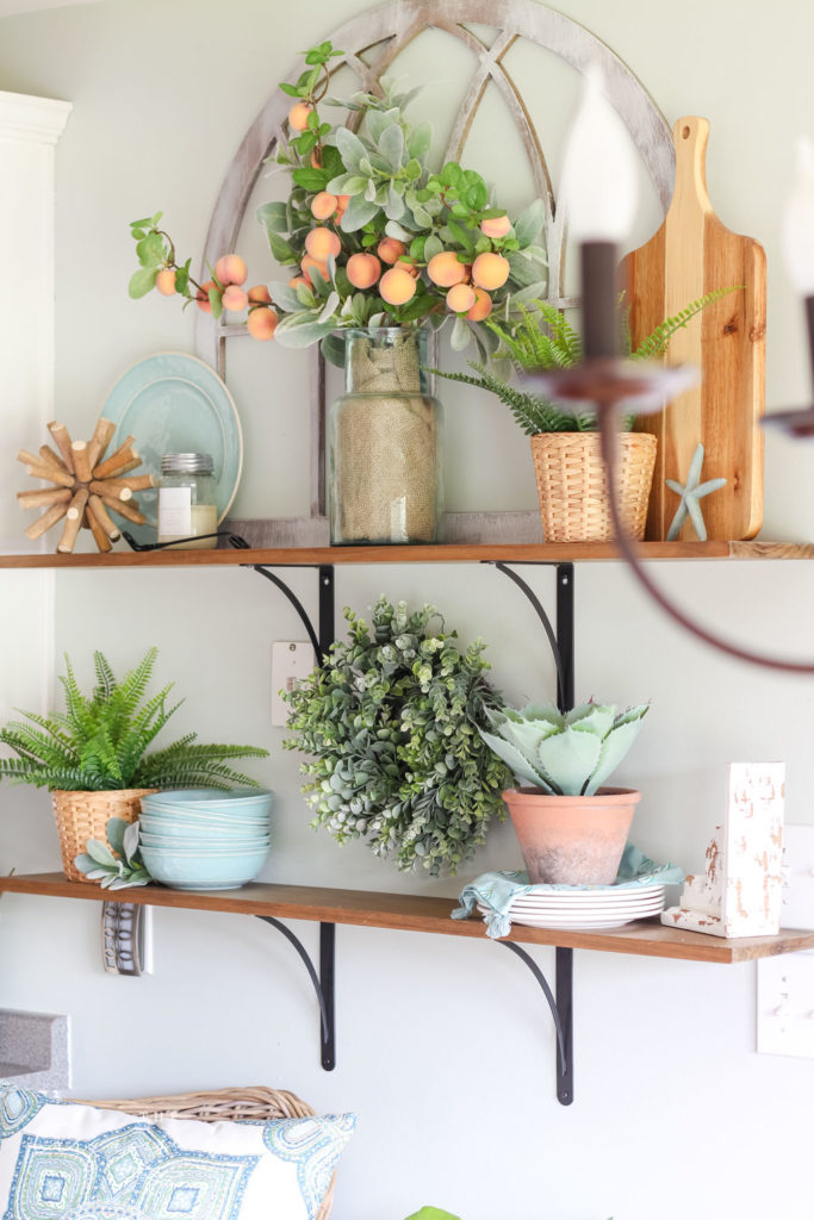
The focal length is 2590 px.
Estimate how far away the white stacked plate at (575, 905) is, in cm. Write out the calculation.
Opposite edges: (504, 912), (664, 909)
Actual span ~ 19.1 cm
Apparent span = sqrt((664 - 504)**2 + (912 - 909)**2) = 160 px
Depth = focal length * actual span / apparent span = 2590 * 19.1 / 160 = 309.2 cm
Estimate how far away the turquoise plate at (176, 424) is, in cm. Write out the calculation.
Opposite edges: (171, 352), (218, 525)
Actual span ~ 24.4 cm
Apparent span = sqrt((218 - 171)**2 + (525 - 352)**2) = 179 px
Depth = focal length * actual span / apparent span = 2590 * 24.4 / 179 = 353.1 cm
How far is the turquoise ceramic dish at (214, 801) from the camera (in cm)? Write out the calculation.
Opposite edges: (141, 801), (272, 801)
Actual span ~ 17.0 cm
Apparent span = 272 - 141 = 131 px
Depth = focal length * actual span / apparent span = 2590 * 17.0 / 131 = 336.1 cm
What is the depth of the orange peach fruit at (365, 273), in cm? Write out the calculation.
Opposite edges: (363, 253), (363, 290)
Actual span ~ 4.6 cm
Apparent span = 290 - 253 = 37 px
Depth = focal length * actual span / apparent span = 2590 * 4.6 / 37 = 322.0 cm
